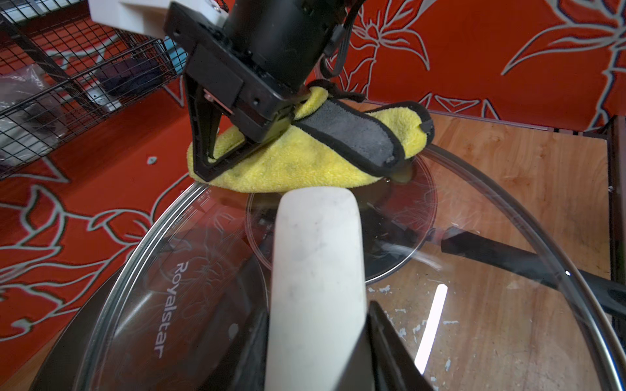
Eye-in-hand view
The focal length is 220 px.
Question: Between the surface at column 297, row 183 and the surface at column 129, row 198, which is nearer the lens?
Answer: the surface at column 297, row 183

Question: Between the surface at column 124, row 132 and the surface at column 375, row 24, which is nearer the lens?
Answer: the surface at column 124, row 132

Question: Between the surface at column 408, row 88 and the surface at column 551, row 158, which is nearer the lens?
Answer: the surface at column 551, row 158

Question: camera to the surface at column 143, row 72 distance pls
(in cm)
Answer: 31.2 cm

